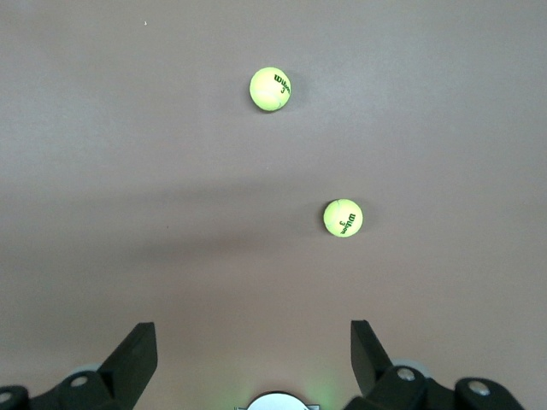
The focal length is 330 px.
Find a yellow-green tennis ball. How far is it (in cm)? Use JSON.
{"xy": [270, 84], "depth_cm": 52.1}
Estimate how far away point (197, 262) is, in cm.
65.4
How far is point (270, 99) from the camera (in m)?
0.532
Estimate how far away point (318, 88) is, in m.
0.577
